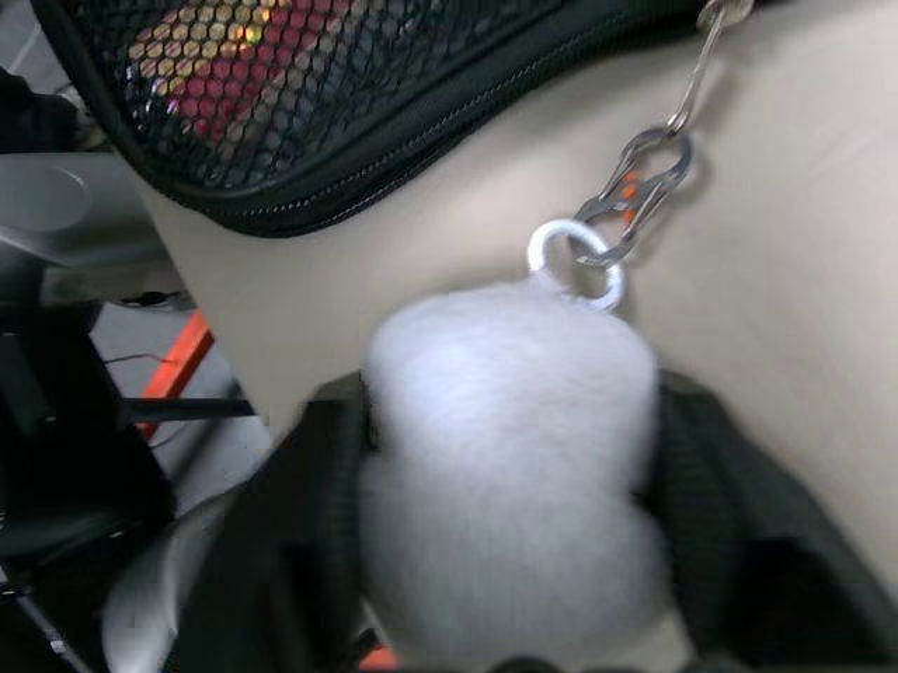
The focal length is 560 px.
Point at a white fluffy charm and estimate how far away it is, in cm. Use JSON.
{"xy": [510, 543], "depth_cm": 7.3}
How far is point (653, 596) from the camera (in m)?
0.076
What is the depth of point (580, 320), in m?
0.087
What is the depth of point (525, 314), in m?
0.085
